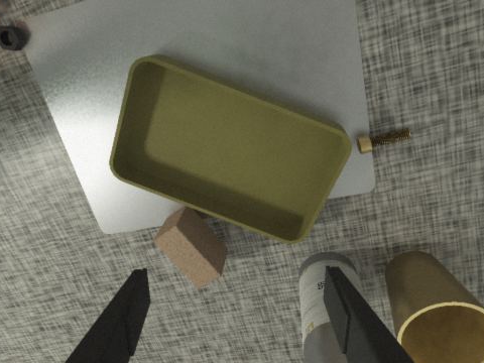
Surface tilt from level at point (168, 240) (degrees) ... 0 degrees
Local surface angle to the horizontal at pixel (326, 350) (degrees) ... 62 degrees
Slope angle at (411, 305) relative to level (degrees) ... 82 degrees
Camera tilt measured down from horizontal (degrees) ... 66 degrees
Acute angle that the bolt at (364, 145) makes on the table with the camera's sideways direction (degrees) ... 18 degrees
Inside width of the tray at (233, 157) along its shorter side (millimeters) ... 110 mm
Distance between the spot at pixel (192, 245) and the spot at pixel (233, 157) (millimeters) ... 91 mm
